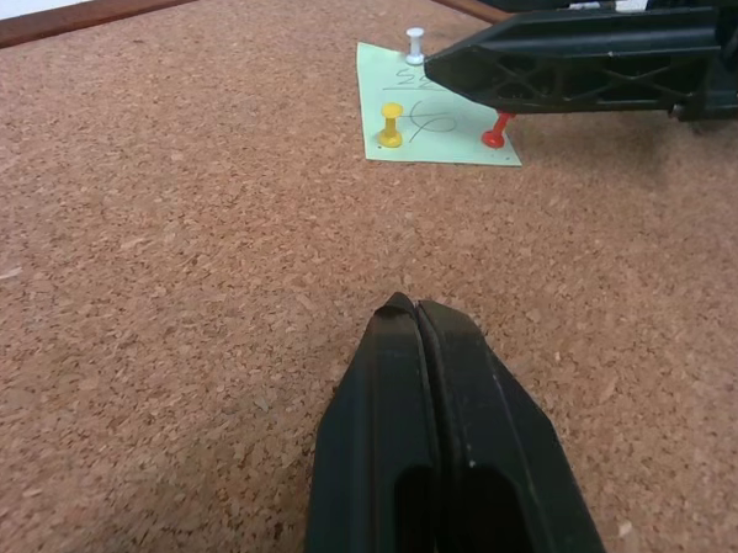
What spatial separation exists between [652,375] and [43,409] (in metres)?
0.126

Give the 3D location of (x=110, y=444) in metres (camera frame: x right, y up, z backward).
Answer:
(-0.046, -0.030, -0.087)

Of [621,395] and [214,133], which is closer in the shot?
[621,395]

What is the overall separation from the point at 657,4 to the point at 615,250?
3.14 inches

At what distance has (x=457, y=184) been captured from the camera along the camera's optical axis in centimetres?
14.8

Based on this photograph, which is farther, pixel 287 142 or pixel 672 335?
pixel 287 142

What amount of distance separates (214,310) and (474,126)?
0.372 ft

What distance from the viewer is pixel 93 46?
0.182 metres

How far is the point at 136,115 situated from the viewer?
15.5 centimetres

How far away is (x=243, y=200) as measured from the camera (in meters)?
0.133

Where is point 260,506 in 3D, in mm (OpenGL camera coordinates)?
(-18, -39, -82)

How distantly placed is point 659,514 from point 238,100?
16.5 centimetres

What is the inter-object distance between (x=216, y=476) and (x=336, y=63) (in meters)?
0.162

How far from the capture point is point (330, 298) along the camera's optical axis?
0.372 ft

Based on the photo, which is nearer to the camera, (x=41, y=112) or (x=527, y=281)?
(x=527, y=281)

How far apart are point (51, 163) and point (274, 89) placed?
77mm

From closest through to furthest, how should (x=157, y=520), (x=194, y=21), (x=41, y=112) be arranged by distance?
(x=157, y=520) → (x=41, y=112) → (x=194, y=21)

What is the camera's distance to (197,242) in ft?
0.397

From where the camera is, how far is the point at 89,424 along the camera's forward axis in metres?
0.088

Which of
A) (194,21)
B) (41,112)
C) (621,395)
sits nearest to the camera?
(621,395)

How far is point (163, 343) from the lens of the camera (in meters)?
0.101

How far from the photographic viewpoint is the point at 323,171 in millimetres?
145

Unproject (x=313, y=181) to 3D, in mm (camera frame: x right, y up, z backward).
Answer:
(-16, 28, -141)
